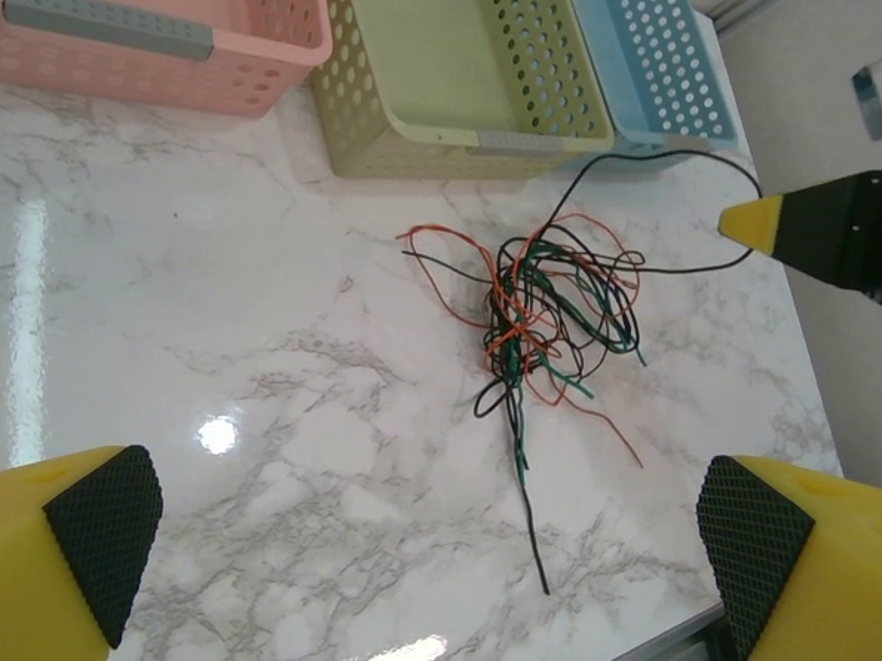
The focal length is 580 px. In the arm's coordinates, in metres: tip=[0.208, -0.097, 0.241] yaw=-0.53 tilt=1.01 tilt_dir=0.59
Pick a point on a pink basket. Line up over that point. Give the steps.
Pink basket: at (193, 28)
Going straight down, the gripper lands at: (155, 500)
Error right in the image ≈ -0.034 m (measured parallel to the ground, though from here the point appears right of the landing spot)
Error up in the image ≈ 0.201 m
Image right, in the arm's axes = (cos(yaw), sin(yaw)) = (cos(-0.53), sin(-0.53)) = (0.863, -0.506)
Image up, in the arm's axes = (-sin(yaw), cos(yaw)) = (0.506, 0.863)
Move = error right × image right + error up × image up = -0.034 × (0.863, -0.506) + 0.201 × (0.506, 0.863) = (0.072, 0.191) m
Goal = tip + move = (0.208, -0.097) + (0.072, 0.191) = (0.280, 0.094) m
Distance to move = √(0.072² + 0.191²) = 0.204 m
Lined up already (within 0.02 m)? 0.204 ≥ 0.02, so no
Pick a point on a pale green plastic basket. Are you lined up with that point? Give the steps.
Pale green plastic basket: at (458, 75)
Going straight down, the gripper lands at: (155, 500)
Error right in the image ≈ 0.176 m
Error up in the image ≈ 0.341 m
Image right, in the arm's axes = (cos(yaw), sin(yaw)) = (cos(-0.53), sin(-0.53)) = (0.863, -0.506)
Image up, in the arm's axes = (-sin(yaw), cos(yaw)) = (0.506, 0.863)
Move = error right × image right + error up × image up = 0.176 × (0.863, -0.506) + 0.341 × (0.506, 0.863) = (0.324, 0.205) m
Goal = tip + move = (0.208, -0.097) + (0.324, 0.205) = (0.532, 0.108) m
Distance to move = √(0.324² + 0.205²) = 0.383 m
Lined up (within 0.02 m)? 0.383 ≥ 0.02, so no
